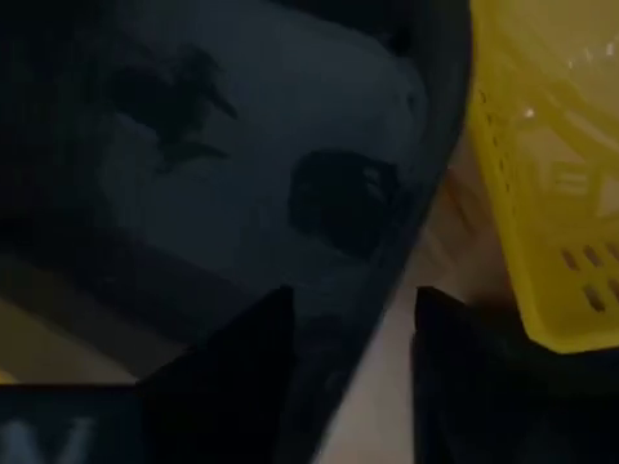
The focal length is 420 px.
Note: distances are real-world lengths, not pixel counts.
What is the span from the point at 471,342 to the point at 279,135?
13.0 centimetres

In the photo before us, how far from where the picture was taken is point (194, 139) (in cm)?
19.5

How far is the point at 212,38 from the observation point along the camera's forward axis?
181 mm

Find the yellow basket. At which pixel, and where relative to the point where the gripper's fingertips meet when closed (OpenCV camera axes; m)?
[592, 193], offset (0.105, -0.036, 0.061)

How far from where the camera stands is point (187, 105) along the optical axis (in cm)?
19.2

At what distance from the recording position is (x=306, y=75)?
6.75 inches

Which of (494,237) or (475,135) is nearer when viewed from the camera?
(475,135)

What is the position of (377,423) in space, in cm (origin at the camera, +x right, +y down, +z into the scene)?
(3.8, 10.6, 22.9)

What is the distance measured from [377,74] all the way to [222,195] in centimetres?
8.6

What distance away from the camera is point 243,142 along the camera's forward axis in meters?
0.187

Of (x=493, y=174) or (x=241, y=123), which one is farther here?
(x=241, y=123)

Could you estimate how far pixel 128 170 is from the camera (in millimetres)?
207

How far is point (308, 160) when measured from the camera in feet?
0.585

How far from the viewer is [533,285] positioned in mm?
124

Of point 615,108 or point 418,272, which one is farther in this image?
point 418,272

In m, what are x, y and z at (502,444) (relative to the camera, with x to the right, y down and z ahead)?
(0.031, 0.034, 0.066)

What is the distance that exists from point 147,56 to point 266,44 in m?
0.058

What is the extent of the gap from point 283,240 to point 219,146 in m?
0.052
